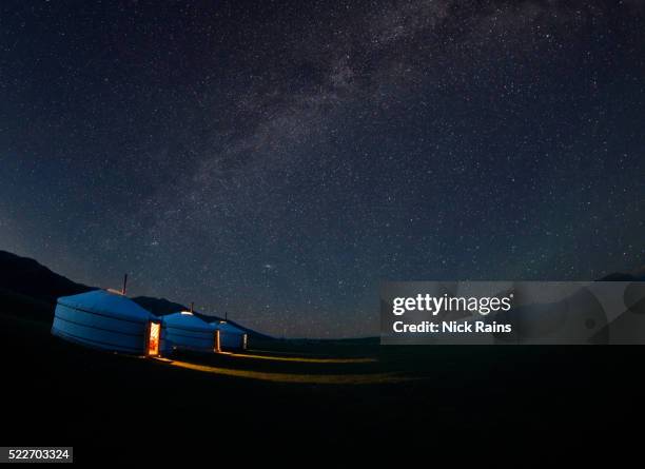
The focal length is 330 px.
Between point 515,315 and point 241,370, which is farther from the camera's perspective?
point 515,315

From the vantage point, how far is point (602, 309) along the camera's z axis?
20.1m

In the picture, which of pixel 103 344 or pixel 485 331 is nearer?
pixel 103 344

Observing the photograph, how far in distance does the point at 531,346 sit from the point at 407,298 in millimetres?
7991

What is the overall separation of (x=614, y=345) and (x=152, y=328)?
23.6m

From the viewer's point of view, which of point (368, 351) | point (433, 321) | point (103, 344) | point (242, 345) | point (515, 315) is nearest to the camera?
point (103, 344)

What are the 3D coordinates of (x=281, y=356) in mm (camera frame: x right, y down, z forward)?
(-3363, 10131, 26969)

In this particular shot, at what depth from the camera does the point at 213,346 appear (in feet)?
84.3

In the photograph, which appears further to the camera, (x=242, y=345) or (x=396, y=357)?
(x=242, y=345)

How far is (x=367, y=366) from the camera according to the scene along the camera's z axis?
1898 cm

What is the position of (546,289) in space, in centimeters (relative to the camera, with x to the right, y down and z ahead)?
(1822, 446, 2647)

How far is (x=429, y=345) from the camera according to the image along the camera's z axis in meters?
40.6

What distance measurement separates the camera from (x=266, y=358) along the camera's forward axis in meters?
23.0

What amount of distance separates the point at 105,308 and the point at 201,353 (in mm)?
8734

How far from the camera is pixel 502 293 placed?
84.7 feet

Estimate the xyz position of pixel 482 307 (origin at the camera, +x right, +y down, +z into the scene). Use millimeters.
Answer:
(10050, 4577, 20484)

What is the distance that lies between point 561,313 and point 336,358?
55.5 feet

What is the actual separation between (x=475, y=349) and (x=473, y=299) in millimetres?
5509

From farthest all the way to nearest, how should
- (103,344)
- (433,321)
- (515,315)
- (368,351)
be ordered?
(368,351) > (515,315) > (433,321) > (103,344)

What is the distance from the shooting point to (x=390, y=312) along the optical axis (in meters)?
25.5

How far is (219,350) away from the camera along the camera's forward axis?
26.1 metres

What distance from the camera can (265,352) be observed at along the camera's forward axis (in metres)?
31.8

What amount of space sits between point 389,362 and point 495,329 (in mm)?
11616
